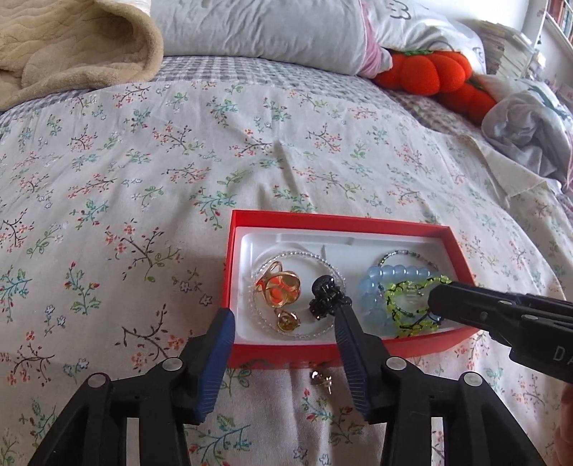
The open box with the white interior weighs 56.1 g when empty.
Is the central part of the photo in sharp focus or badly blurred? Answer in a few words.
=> In fairly sharp focus
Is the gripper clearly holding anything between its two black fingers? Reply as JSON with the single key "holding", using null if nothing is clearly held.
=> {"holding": null}
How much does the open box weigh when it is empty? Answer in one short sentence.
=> The open box weighs 56.1 g when empty.
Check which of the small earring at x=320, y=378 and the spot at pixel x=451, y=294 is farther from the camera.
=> the small earring at x=320, y=378
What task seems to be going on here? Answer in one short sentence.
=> The gripper seems to be sorting small pieces of jewelry into a box.
